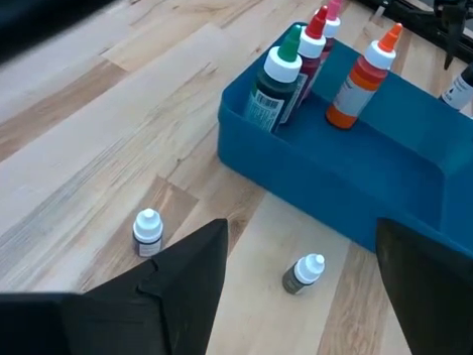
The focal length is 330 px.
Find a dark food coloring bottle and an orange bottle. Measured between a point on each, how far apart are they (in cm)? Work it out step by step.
Dark food coloring bottle: at (275, 84), depth ≈ 25.5 cm
Orange bottle: at (369, 72), depth ≈ 32.0 cm
Offset across the image ≈ 9.7 cm
Depth offset = 32.0 - 25.5 = 6.5 cm
Distance = √(offset across the image² + depth offset²) = √(9.7² + 6.5²) = 11.7 cm
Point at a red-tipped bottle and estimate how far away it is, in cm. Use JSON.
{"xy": [311, 38], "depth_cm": 27.9}
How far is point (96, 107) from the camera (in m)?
0.287
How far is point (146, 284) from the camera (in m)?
0.064
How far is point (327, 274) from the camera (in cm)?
26.8
